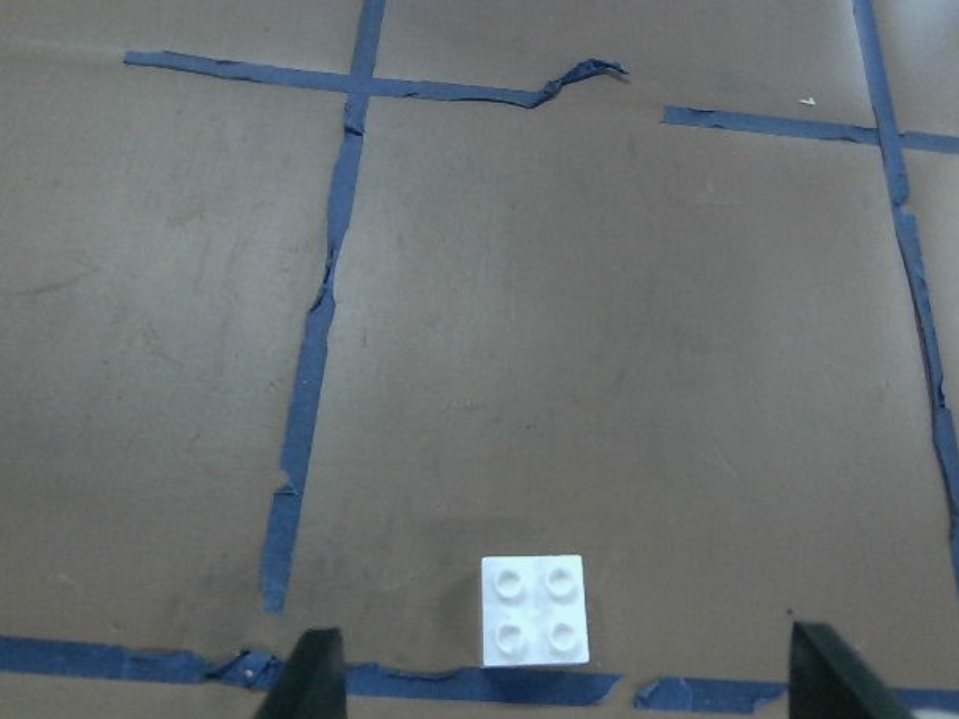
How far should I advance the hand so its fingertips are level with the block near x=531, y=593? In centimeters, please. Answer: 6.3
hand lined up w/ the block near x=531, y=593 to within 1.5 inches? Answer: Yes.
